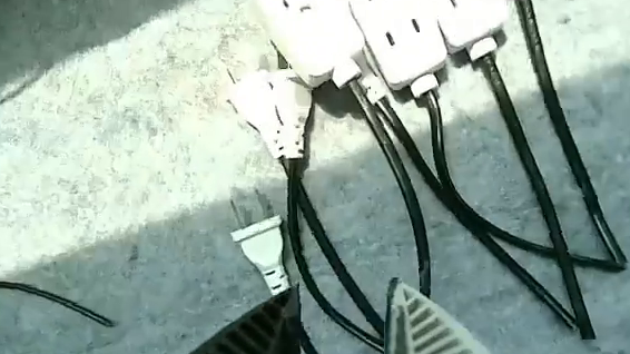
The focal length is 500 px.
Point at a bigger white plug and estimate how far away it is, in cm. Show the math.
Location: (304, 15)
Edge pixels: (271, 41), (346, 3)
Size in the image = √((346 - 271)² + (41 - 3)²) = 84 px
Actual size ≈ 3.7 cm
Distance from the camera = focal length × actual size / size in the image = 500 × 3.7 / 84 = 22.0 cm
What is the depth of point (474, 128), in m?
0.227
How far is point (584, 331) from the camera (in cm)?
21.8
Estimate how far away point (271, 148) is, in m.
0.234
